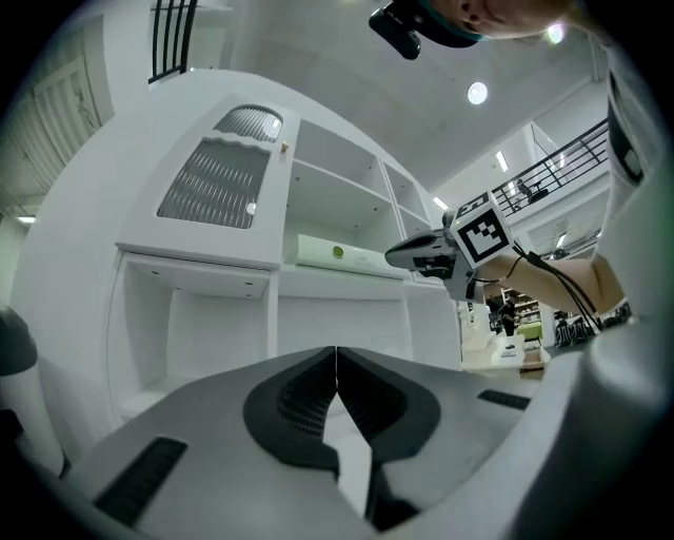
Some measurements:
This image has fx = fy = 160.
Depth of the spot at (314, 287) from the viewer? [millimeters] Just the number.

412

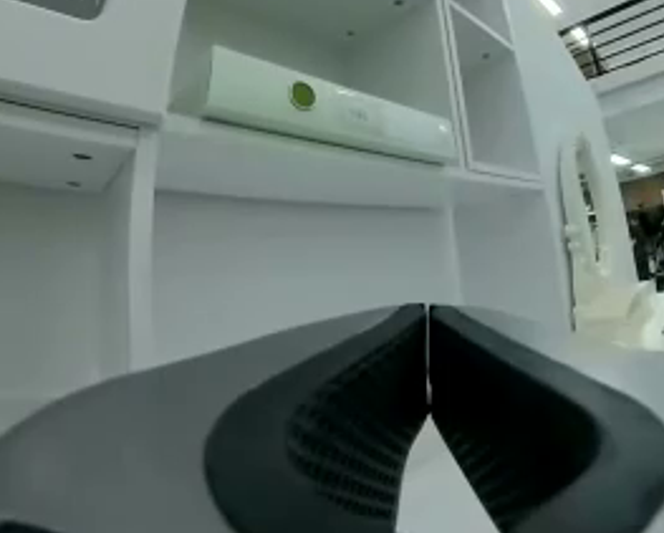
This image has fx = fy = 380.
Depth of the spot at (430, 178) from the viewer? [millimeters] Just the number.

497

